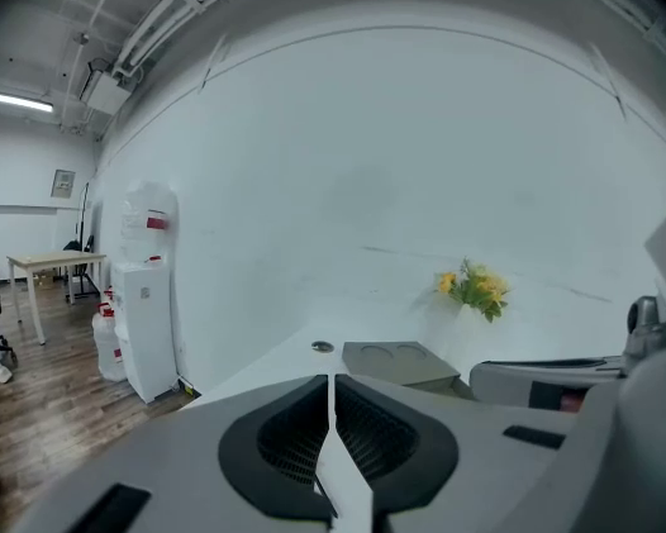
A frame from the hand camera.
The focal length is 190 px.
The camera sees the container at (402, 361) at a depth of 39 centimeters.
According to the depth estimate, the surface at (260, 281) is 70 centimeters from the camera.
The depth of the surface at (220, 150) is 79 centimeters.
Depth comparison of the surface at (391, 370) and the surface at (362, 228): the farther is the surface at (362, 228).
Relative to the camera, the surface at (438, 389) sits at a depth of 34 centimeters.
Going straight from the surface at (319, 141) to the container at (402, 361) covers 73 centimeters.
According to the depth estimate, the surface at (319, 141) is 63 centimeters from the camera.
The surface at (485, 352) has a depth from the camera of 46 centimeters.
